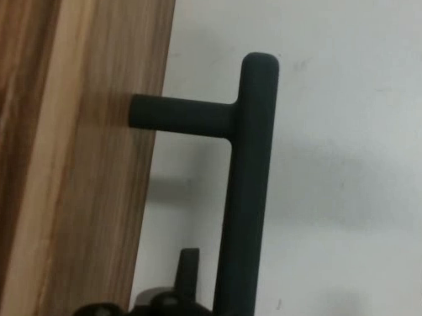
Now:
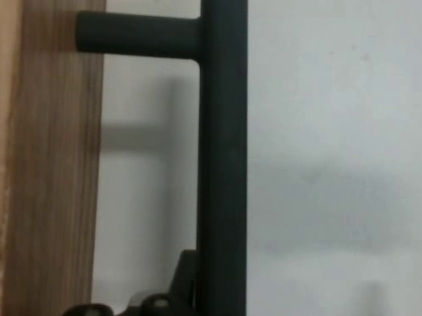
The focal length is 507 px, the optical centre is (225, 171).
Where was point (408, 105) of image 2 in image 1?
out of view
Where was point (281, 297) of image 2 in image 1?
out of view
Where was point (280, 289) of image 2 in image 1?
out of view
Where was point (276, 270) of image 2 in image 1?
out of view
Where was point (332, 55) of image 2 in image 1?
out of view
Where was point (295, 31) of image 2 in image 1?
out of view
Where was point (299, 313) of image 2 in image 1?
out of view
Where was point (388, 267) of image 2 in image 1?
out of view
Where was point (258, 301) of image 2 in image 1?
out of view
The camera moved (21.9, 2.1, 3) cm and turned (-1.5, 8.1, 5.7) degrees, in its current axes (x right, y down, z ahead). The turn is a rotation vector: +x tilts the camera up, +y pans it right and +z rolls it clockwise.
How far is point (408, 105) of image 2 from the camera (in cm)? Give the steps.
Same point in image 1: out of view, so can't triangulate
Estimated depth ≈ 24.4 cm
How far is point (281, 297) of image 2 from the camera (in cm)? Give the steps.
Same point in image 1: out of view, so can't triangulate
Estimated depth ≈ 22.9 cm
